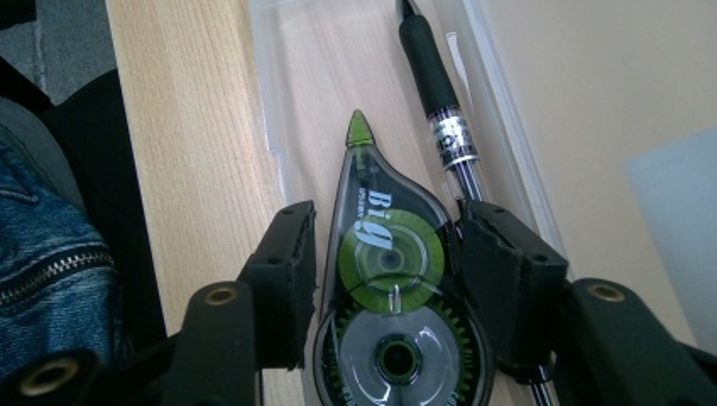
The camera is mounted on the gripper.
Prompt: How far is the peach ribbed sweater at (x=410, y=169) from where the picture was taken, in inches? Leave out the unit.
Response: not in this picture

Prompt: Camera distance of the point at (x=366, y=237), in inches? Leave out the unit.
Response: 3.6

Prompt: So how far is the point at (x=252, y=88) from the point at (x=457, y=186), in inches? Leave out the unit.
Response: 3.5

